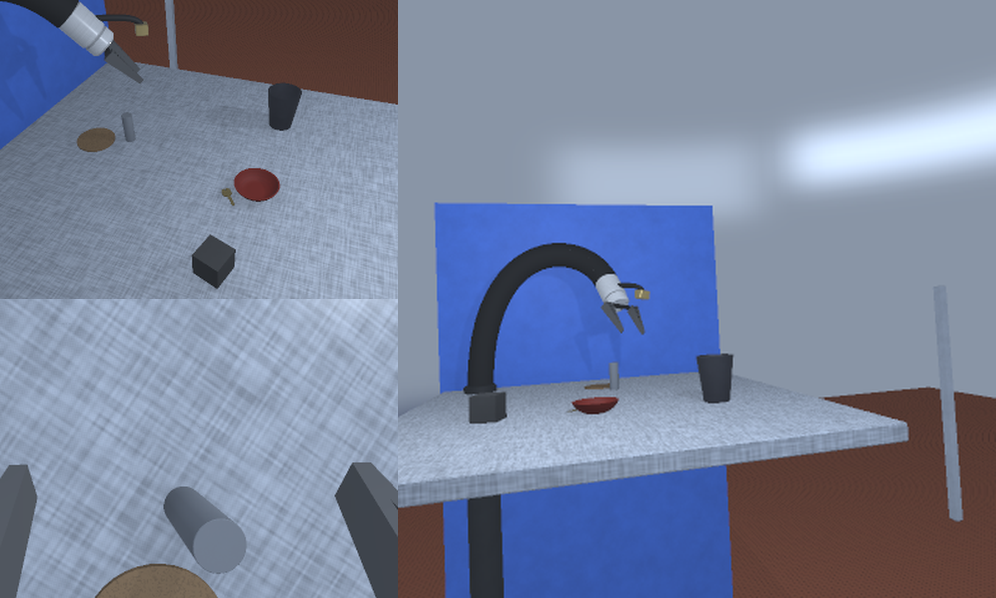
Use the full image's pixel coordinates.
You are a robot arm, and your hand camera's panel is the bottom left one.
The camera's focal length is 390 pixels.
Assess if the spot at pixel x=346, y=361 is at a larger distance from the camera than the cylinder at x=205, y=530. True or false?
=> true
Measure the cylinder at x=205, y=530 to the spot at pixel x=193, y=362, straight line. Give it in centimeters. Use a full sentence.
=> The segment joining the cylinder at x=205, y=530 and the spot at pixel x=193, y=362 has a length of 11.2 cm.
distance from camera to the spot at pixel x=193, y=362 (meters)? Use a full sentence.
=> From the viewpoint of this photo, the spot at pixel x=193, y=362 is 0.246 m away.
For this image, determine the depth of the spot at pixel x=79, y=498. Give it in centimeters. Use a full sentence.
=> The spot at pixel x=79, y=498 appears at a camera distance of 23.5 cm.
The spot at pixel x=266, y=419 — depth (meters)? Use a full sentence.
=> The estimated depth of the spot at pixel x=266, y=419 from the camera is 0.263 m.
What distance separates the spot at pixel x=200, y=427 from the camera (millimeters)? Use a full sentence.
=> From the viewpoint of this photo, the spot at pixel x=200, y=427 is 252 mm away.
